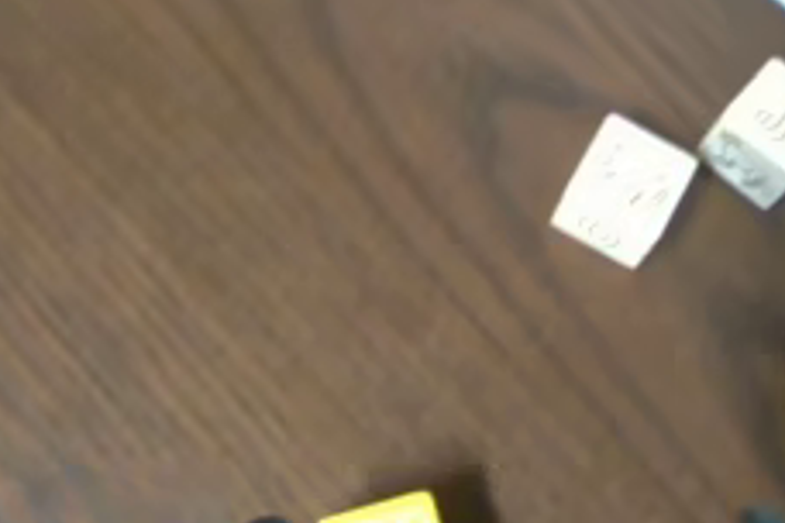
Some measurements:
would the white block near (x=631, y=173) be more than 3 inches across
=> no
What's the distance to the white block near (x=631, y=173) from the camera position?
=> 12.9 inches
